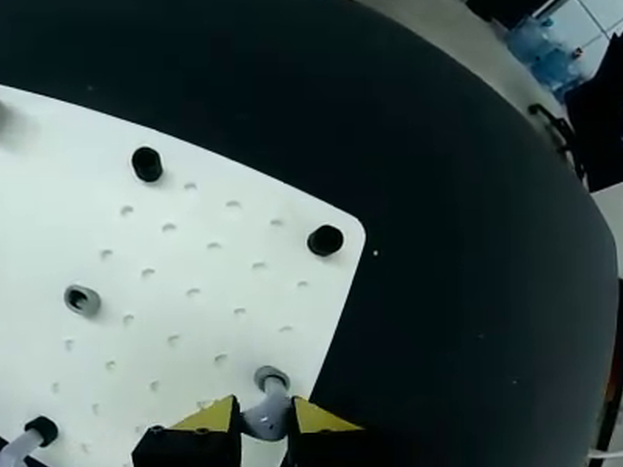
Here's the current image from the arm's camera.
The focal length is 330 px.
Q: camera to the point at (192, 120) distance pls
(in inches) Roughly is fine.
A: 6 inches
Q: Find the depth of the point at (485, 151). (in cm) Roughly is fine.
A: 21 centimeters
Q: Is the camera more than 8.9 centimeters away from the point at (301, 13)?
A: yep
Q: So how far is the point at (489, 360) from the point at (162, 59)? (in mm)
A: 259 millimeters
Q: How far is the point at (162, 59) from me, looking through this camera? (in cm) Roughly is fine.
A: 15 centimeters
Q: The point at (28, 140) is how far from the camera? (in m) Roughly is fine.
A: 0.11 meters
